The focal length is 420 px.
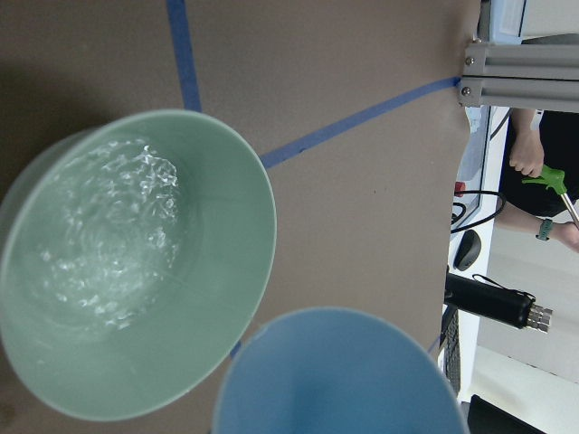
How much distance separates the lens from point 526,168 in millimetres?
1161

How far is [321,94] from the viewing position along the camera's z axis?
28.4cm

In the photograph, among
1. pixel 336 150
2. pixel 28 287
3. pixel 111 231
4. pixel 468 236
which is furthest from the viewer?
pixel 468 236

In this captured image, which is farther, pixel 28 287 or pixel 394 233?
pixel 394 233

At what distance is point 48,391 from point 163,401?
0.049 meters

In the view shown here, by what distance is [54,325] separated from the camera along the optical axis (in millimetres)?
174

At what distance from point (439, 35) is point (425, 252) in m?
0.253

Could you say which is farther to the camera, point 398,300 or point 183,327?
point 398,300

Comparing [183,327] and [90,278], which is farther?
[183,327]

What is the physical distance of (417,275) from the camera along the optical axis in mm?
520

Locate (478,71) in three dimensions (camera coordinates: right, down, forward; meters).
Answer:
(0.208, -0.159, 0.461)

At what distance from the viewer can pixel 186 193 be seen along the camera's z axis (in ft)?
0.674

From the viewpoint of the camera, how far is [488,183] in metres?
1.086

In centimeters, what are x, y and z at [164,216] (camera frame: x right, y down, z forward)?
(-6.1, 0.1, 20.2)

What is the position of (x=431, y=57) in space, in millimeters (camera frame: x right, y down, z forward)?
(137, -154, 405)

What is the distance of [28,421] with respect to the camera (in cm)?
17.7

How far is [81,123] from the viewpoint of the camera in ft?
0.545

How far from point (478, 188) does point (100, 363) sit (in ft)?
2.896

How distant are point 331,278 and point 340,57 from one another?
0.576 ft

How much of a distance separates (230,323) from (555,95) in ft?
1.357

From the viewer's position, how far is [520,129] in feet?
3.772

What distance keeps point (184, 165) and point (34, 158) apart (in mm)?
62

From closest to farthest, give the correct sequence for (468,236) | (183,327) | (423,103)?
(183,327)
(423,103)
(468,236)
